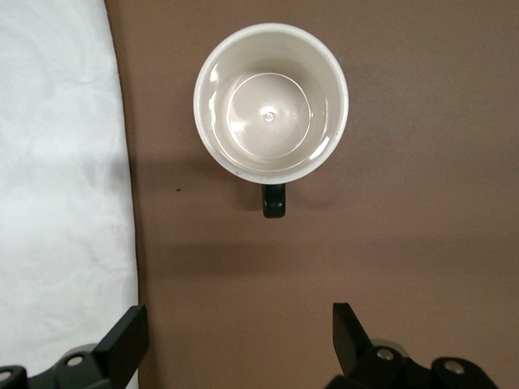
Could you tell me the side and height adjustment to line the gripper up with the mug (centimetres)? Round it. Spell it out.
two centimetres to the right and thirteen centimetres up

